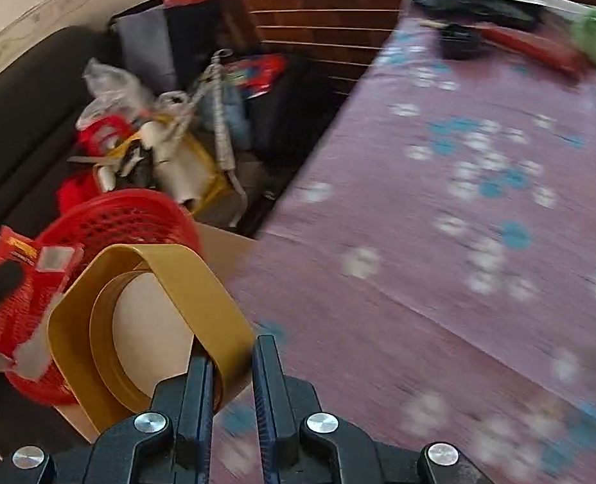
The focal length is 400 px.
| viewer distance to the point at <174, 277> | 11 centimetres. |
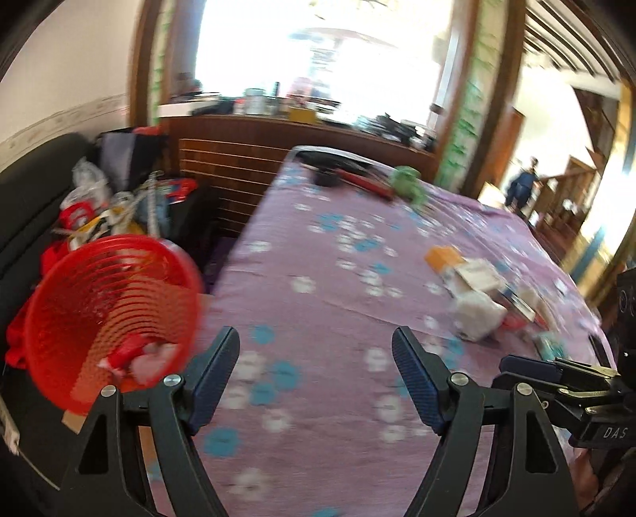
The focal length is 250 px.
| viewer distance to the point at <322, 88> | 83 centimetres. |
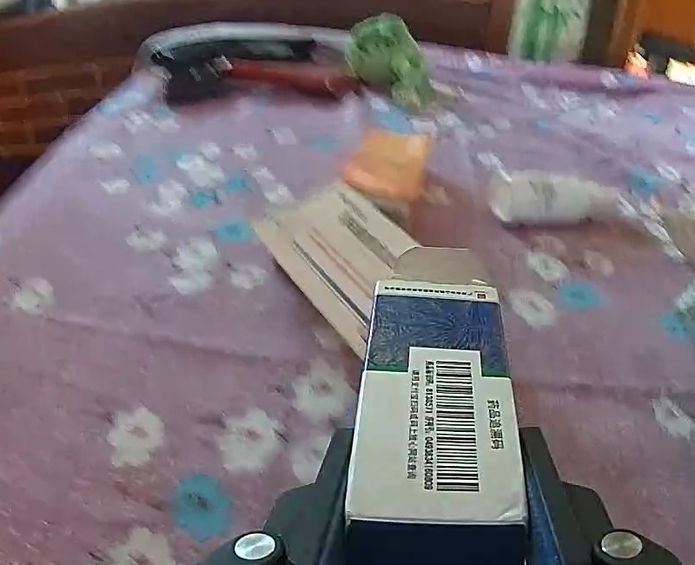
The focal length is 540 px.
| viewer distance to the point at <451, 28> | 84 centimetres. |
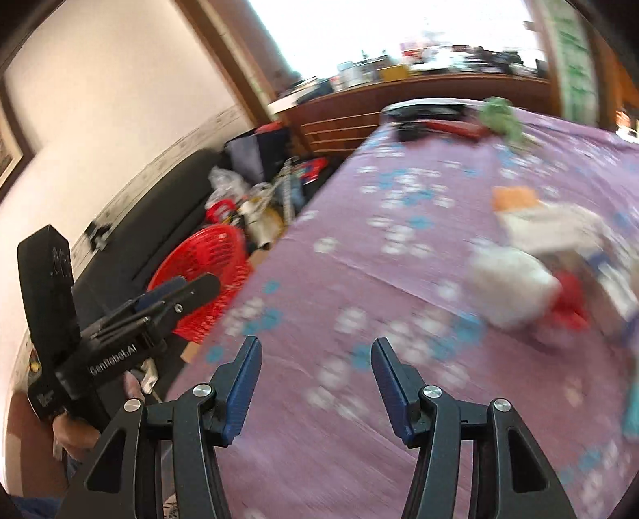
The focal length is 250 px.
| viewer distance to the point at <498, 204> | 21 centimetres. |
